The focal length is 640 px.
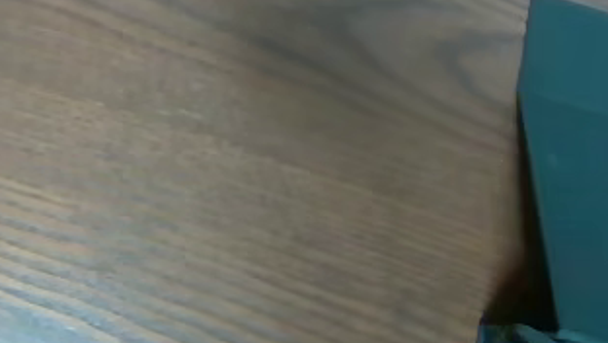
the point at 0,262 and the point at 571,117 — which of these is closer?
the point at 0,262

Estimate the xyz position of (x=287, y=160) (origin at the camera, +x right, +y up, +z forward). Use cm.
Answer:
(-1.3, 0.7, 42.8)

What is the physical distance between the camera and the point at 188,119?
415mm

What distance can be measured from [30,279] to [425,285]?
254mm

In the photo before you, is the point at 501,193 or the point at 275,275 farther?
the point at 501,193

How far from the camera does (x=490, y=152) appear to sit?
1.524ft

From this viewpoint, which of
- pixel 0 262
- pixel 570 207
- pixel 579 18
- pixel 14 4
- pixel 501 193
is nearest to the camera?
pixel 0 262

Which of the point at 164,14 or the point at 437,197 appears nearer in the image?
the point at 164,14

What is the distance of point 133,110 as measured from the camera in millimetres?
406

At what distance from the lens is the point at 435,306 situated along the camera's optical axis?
1.437ft

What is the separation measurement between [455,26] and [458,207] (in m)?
0.13

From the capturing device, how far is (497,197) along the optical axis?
461 mm

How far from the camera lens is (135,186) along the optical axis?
15.72 inches

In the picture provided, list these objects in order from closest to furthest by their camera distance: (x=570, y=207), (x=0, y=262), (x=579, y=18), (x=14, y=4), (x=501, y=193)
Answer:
1. (x=0, y=262)
2. (x=14, y=4)
3. (x=570, y=207)
4. (x=501, y=193)
5. (x=579, y=18)

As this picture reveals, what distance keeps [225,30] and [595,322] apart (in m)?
0.28

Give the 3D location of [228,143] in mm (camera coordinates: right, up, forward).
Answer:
(-51, 19, 419)

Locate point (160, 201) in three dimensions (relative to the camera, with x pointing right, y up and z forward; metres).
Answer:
(-0.093, -0.020, 0.402)

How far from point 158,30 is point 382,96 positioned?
161mm

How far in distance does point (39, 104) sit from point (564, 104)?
14.31 inches

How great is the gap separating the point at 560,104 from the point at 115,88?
31.1cm

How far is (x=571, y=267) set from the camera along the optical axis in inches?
15.72

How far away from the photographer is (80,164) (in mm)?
392

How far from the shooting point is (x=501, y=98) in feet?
1.55
